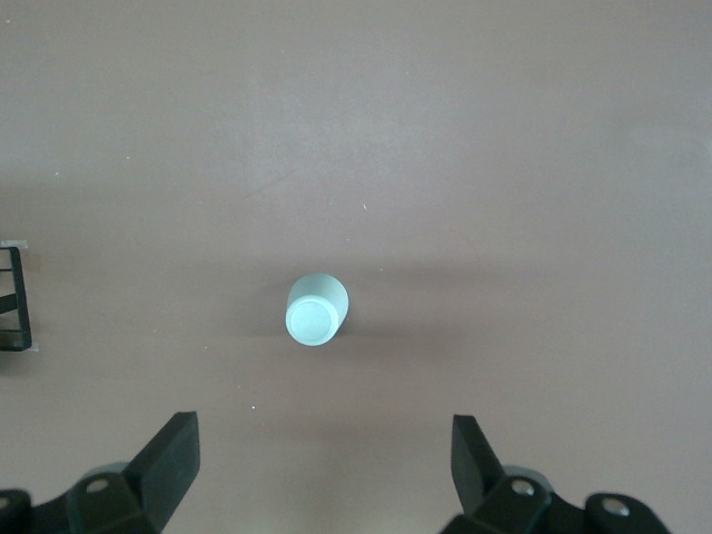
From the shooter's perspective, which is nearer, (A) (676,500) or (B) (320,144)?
(B) (320,144)

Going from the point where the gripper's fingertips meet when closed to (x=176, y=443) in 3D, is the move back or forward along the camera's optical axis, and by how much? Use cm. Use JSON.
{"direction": "back", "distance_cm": 3.3}

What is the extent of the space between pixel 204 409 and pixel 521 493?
541 millimetres

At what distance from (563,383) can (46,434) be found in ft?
2.267

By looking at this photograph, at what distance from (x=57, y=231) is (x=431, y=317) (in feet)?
1.558

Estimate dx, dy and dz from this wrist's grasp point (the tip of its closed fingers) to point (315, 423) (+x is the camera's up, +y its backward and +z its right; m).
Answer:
(-0.145, -0.406, -0.047)

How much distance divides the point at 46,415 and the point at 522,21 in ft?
2.530

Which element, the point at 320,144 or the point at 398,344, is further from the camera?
the point at 398,344

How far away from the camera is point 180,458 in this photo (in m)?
0.135

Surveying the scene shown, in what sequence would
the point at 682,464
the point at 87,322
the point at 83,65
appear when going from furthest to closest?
the point at 682,464 → the point at 87,322 → the point at 83,65

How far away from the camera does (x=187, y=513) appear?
0.594 metres

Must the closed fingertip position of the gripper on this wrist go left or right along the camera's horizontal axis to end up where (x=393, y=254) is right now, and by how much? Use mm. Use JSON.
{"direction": "right", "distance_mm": 53}

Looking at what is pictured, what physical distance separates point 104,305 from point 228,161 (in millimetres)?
243

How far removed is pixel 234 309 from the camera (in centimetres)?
54.2

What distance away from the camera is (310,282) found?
503 millimetres

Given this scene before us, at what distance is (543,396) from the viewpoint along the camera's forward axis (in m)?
0.563

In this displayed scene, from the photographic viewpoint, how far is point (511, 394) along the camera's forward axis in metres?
0.563

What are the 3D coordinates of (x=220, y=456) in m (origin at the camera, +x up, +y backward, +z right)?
(-0.254, -0.578, -0.187)

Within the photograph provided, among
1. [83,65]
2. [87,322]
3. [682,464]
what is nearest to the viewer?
[83,65]

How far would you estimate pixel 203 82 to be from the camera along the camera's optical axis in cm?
49.4

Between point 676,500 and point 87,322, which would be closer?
point 87,322

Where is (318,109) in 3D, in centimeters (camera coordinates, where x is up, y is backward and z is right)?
(18.5, -50.0, -4.7)

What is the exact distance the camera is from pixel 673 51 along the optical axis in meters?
0.490

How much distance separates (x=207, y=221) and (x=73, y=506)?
453mm

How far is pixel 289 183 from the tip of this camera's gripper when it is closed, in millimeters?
393

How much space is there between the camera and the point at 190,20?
48.3 cm

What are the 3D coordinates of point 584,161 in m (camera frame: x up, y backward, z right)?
(0.128, -0.511, 0.270)
